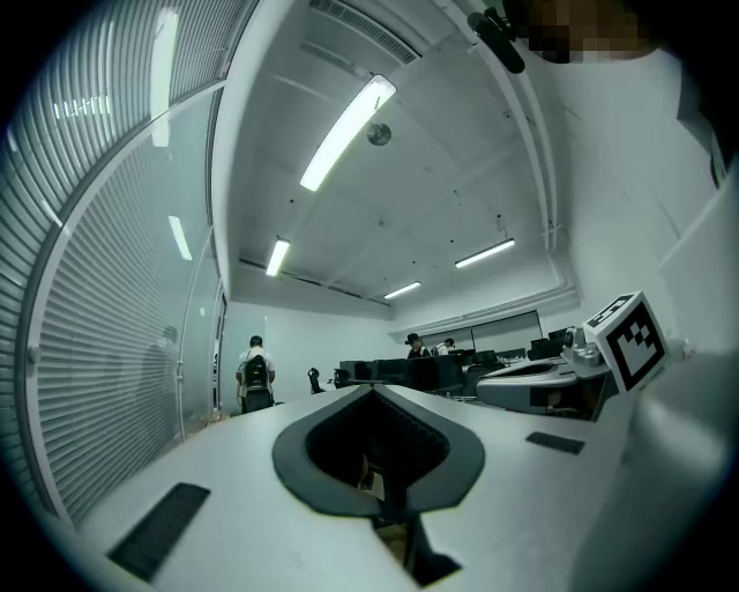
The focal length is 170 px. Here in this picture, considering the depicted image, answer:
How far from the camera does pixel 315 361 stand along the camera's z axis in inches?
171.34

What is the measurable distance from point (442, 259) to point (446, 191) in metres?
2.16

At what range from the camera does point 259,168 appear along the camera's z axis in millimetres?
1955

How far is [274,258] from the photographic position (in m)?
2.67

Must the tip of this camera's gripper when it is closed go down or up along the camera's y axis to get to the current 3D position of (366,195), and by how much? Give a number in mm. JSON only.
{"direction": "up", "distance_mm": 1731}

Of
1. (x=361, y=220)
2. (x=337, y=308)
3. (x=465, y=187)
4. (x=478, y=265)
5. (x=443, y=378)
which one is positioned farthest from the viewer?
(x=337, y=308)

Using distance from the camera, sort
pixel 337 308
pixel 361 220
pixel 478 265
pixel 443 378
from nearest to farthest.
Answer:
1. pixel 443 378
2. pixel 361 220
3. pixel 478 265
4. pixel 337 308

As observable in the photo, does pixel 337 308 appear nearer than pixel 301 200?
No

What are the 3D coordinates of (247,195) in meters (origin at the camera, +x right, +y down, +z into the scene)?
(-2.067, -1.740, 2.362)

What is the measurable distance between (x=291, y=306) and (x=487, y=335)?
210.97 inches

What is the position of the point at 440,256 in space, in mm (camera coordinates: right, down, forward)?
(1780, -1047, 4102)

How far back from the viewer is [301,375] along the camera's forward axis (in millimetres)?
4000

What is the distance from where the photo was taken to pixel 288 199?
2.58 metres

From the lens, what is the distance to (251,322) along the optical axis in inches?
142.40

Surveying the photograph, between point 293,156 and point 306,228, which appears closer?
point 293,156

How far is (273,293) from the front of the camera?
4.22 metres

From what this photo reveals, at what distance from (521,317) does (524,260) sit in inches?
54.65

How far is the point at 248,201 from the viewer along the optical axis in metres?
2.48

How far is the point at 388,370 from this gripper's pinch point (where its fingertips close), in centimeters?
266.4

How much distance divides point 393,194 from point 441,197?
30.52 inches

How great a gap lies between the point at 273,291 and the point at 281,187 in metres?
2.71

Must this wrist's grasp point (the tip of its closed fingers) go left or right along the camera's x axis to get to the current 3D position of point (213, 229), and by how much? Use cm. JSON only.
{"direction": "left", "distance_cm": 148.2}

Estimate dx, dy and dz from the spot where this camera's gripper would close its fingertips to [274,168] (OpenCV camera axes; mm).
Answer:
(-1395, -1954, 1904)

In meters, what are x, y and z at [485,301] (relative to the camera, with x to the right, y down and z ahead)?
(3.012, 0.082, 4.022)

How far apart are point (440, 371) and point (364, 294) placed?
4.56 meters

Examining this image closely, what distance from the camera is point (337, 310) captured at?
17.616 feet

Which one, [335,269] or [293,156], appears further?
[335,269]
